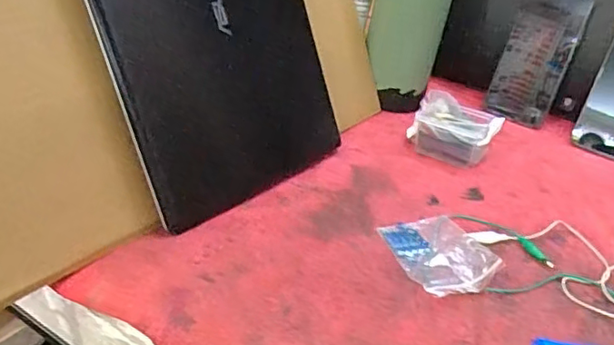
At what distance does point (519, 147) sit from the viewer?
670mm

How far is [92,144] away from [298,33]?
249 mm

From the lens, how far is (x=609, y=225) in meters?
0.562

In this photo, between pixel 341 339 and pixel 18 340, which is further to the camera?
pixel 18 340

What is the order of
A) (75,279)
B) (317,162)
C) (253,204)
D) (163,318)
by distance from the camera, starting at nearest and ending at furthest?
(163,318)
(75,279)
(253,204)
(317,162)

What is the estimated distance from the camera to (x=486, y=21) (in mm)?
756

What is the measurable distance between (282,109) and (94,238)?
22.3 cm

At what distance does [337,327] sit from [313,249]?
7.6 centimetres

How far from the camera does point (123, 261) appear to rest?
0.427 m

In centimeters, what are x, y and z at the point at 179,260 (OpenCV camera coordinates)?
(-9.2, 6.3, 42.1)

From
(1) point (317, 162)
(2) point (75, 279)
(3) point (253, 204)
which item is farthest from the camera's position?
(1) point (317, 162)

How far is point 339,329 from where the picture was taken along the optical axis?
41.0 cm

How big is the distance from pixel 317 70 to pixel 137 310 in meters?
0.322

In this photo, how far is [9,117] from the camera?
37.8 centimetres

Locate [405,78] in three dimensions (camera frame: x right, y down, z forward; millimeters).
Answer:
(119, -114, 704)

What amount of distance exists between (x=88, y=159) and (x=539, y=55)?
1.839 ft

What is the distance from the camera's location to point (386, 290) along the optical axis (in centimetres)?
45.3

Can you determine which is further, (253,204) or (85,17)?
(253,204)

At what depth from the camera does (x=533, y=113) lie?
740 millimetres

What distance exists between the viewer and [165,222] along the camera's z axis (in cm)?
46.7

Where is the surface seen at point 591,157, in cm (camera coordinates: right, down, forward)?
(33.0, -1.7, 67.7)

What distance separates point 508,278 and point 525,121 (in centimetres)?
33.7

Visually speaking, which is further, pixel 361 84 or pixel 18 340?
pixel 361 84
